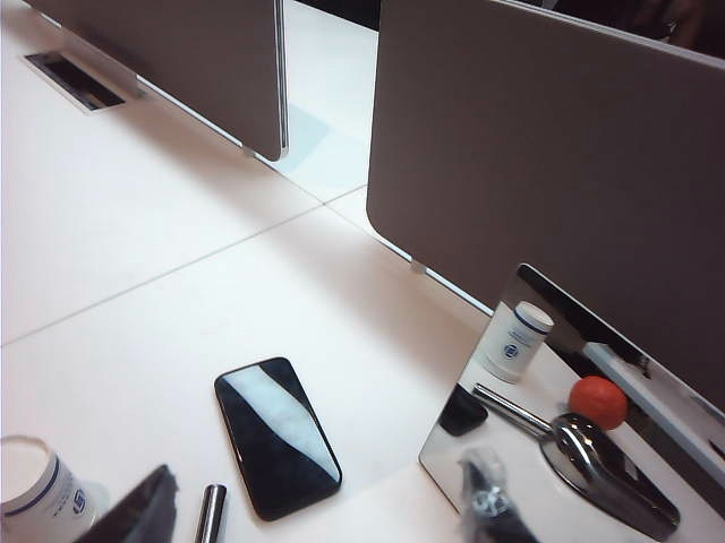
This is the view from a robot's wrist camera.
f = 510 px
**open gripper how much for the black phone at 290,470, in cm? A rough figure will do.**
8 cm wide.

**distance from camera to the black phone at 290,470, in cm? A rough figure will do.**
That's 46 cm.

